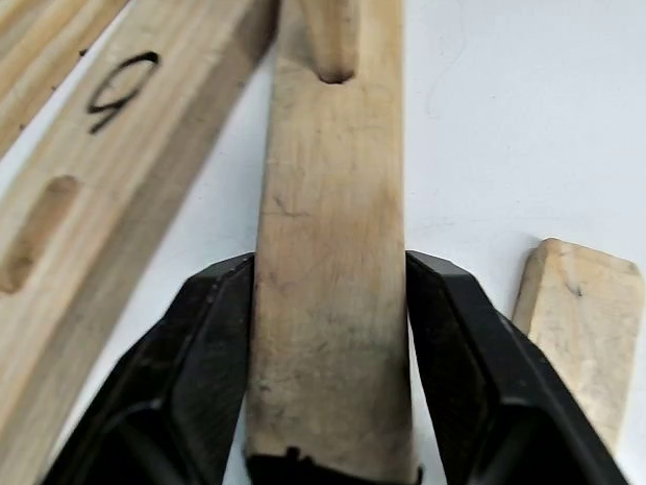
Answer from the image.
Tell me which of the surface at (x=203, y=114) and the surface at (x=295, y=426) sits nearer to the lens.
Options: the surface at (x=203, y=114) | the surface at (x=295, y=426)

the surface at (x=295, y=426)

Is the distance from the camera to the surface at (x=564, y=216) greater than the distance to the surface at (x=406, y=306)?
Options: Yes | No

Yes

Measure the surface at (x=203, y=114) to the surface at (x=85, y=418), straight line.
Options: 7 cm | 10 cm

10 cm

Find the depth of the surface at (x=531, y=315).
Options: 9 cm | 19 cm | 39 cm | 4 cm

9 cm

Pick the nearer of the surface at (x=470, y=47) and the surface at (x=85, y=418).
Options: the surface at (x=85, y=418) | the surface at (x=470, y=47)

the surface at (x=85, y=418)

